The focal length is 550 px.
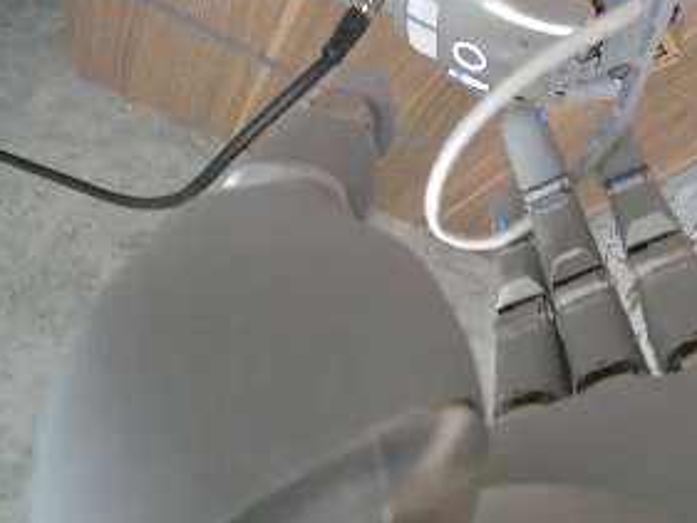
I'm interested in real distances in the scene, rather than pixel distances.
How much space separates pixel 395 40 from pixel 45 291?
522 mm

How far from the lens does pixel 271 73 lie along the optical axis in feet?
2.449

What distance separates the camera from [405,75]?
26.35 inches

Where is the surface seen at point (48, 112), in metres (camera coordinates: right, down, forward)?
(-0.381, -0.186, 0.869)

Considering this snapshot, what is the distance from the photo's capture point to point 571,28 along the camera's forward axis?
0.853ft

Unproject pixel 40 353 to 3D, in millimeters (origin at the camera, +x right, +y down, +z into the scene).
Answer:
(-348, 99, 790)

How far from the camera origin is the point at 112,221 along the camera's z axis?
2.820 ft

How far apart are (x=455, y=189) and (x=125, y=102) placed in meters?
0.488

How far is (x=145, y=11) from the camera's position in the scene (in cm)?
72.2

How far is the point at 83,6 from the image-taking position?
0.750m

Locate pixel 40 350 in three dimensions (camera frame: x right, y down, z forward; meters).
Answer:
(-0.349, 0.097, 0.791)

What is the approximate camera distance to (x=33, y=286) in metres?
0.812

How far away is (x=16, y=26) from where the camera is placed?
88.7cm

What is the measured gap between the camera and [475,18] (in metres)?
0.285
